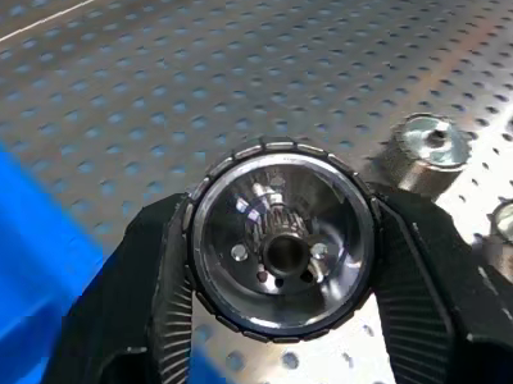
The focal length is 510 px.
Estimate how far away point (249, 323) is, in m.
0.09
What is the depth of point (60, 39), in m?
0.31
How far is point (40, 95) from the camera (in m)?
0.28
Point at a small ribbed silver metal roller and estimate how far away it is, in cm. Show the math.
Location: (426, 154)
Opposite edges: (393, 130), (455, 178)
Apparent size = √((455 − 393)² + (178 − 130)²) = 78 px
Real size ≈ 4.0 cm
Distance = focal length × real size / apparent size = 510 × 4.0 / 78 = 26.2 cm
